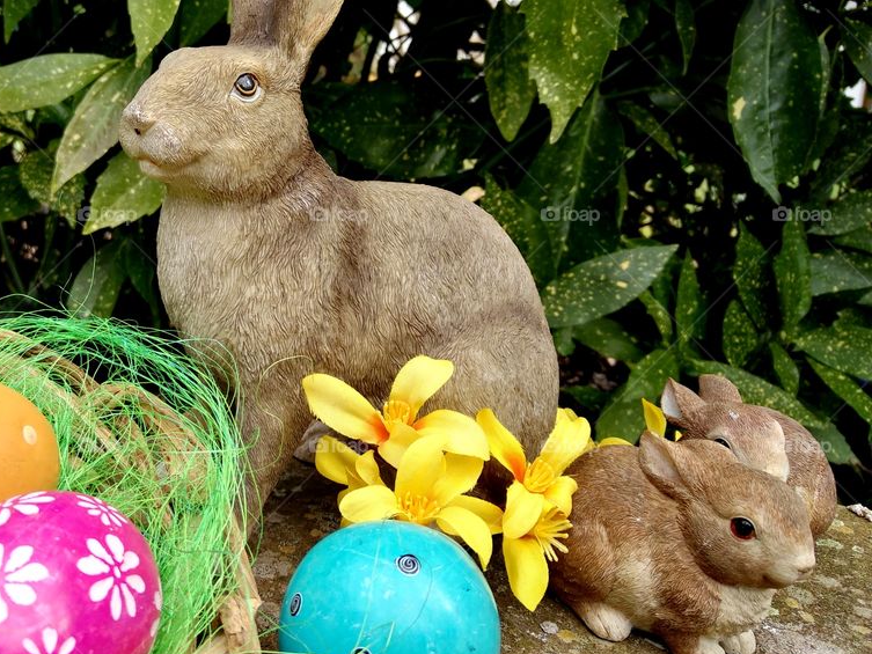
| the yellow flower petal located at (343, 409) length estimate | 3.8 cm |
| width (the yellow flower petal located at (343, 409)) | 1.6 cm |
